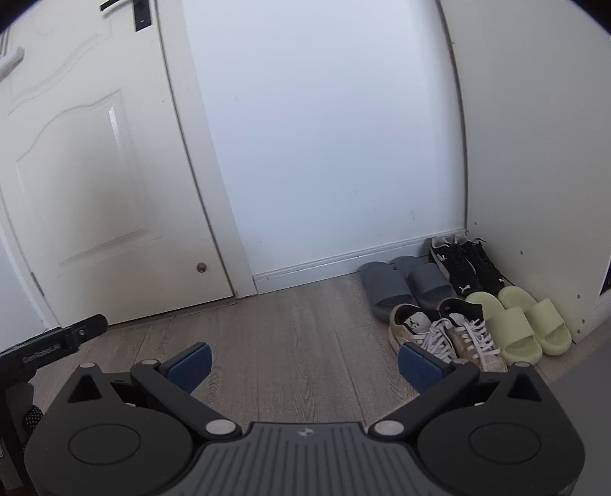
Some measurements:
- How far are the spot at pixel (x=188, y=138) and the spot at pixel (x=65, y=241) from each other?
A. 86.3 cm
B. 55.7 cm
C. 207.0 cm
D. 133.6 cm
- B.
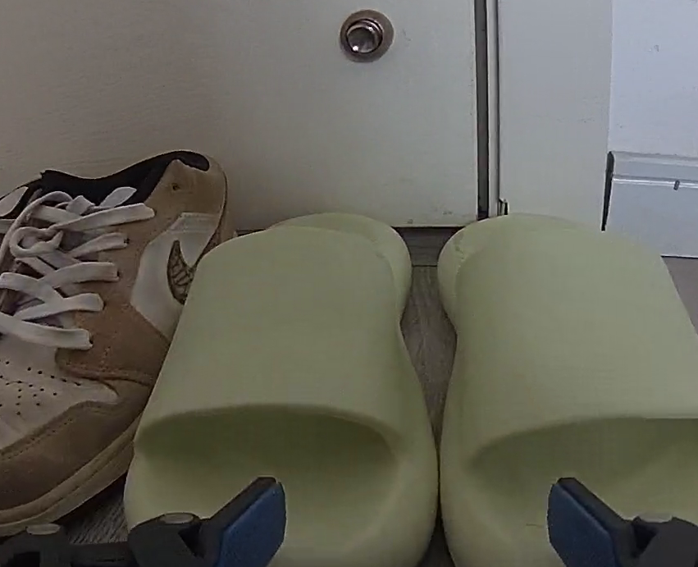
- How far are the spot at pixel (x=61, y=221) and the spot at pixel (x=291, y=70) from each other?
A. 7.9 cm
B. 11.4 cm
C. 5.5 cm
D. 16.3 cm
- D.
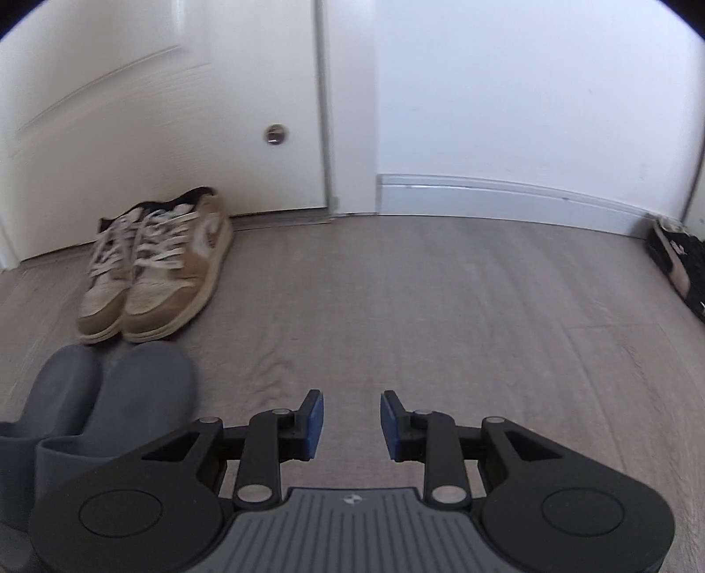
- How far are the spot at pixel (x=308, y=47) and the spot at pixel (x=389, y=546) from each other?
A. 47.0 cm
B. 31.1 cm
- A.
